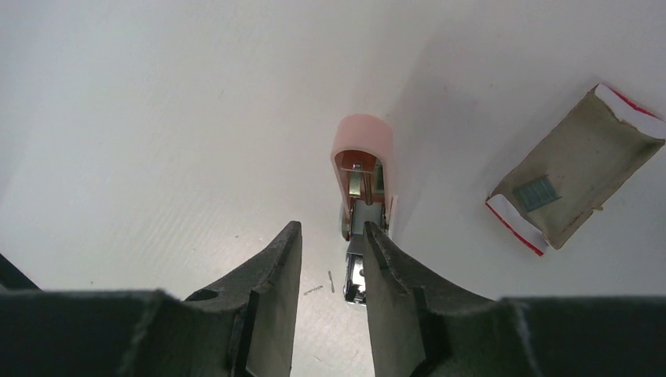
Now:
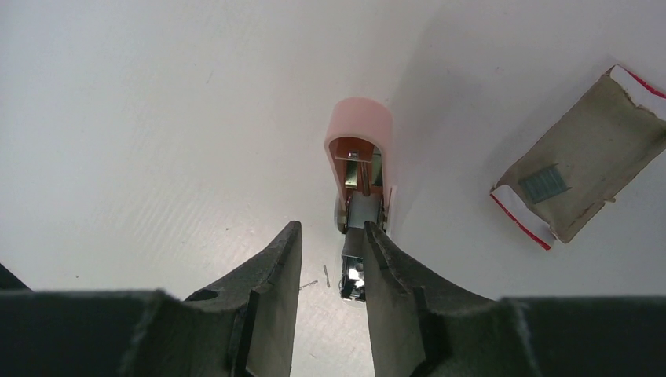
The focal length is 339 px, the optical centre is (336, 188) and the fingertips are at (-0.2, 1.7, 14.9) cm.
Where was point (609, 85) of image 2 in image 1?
[594, 101]
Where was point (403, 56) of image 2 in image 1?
[403, 74]
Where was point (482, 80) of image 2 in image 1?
[477, 96]
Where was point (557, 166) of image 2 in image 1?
[548, 176]
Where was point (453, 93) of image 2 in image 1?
[450, 108]
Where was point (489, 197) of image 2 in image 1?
[485, 206]
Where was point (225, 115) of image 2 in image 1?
[235, 127]
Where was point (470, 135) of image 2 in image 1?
[466, 147]
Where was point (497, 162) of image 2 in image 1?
[492, 172]
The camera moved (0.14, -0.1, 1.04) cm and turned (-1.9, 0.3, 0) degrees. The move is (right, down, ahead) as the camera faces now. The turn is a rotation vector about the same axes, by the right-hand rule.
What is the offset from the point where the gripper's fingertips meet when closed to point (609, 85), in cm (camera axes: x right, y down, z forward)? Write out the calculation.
Match in image 1: (594, 101)
Lens distortion: small
Without the rotation = (594, 101) rotated by (1.9, -0.3, 0) degrees = (594, 89)
Parallax in x = 594 - 609 = -15 px
Pixels from centre = 594 - 336 = 258 px
Depth = (focal length * move right - pixels from centre * move ahead) / parallax = (339 * 0.14 - 258 * 1.04) / (-15) = (47.46 - 268.32) / (-15) = -220.86 / (-15) = 14.7 cm
Right of the camera ≈ 12.0 cm
Down from the camera ≈ -4.6 cm
From the fingertips = (right, down, depth) - fingertips = (12.0, -4.6, 14.7) - (-0.2, 1.7, 14.9) = (12.2, -6.3, -0.2) cm
Would closing now pinch that exact spot? no
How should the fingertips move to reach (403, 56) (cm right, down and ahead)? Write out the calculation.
Match in image 1: (403, 74)
Lens distortion: small
Without the rotation = (403, 74) rotated by (1.9, -0.3, 0) degrees = (402, 61)
Parallax in y = 61 - 56 = 5 px, too small to triangulate
Estimated depth ≈ 17.2 cm
Right of the camera = (x - centre x) * depth / focal length = (403 - 336) * 17.2 / 339 = 3.4 cm
Down from the camera = (y - centre y) * depth / focal length = (56 - 188) * 17.2 / 339 = -6.7 cm
From the fingertips = (right, down, depth) - fingertips = (3.4, -6.7, 17.2) - (-0.2, 1.7, 14.9) = (3.6, -8.4, 2.3) cm
Would closing now pinch that exact spot? no
